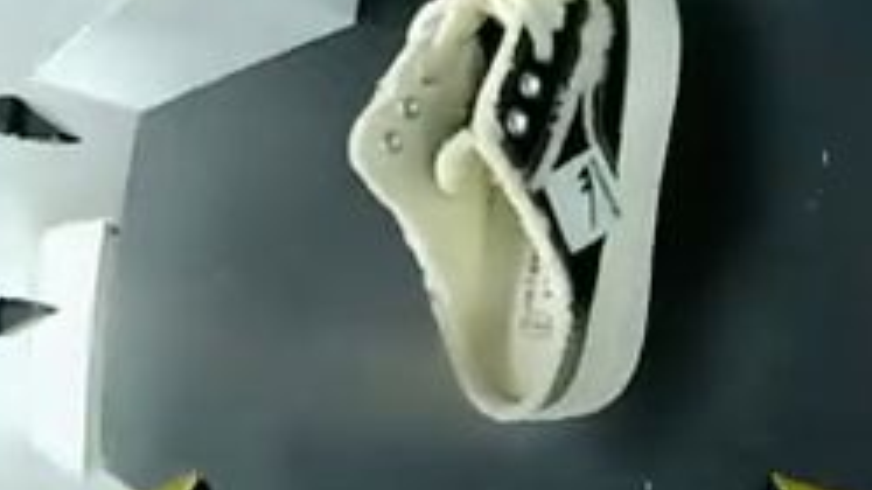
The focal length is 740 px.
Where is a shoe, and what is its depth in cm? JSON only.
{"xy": [513, 131], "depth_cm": 27.4}
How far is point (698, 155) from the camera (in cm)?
32.1
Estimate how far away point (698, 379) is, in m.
0.302
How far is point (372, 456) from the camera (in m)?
0.420
